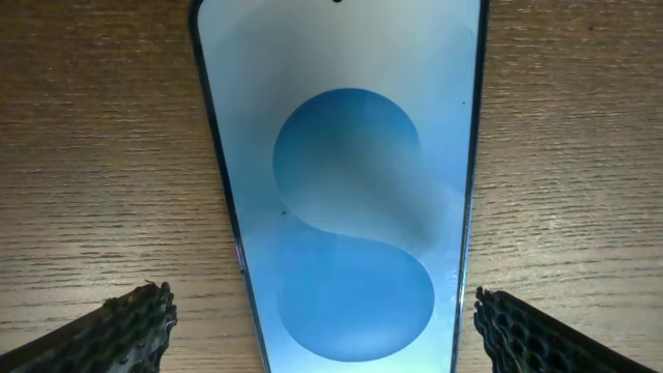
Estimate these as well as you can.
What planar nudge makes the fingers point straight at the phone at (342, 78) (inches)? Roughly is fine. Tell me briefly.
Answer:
I'd say 0 in right and 2 in up.
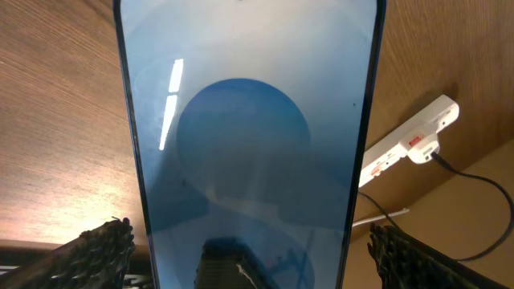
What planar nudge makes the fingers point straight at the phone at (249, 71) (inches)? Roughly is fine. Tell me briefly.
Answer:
I'd say 0 in left and 2 in up.
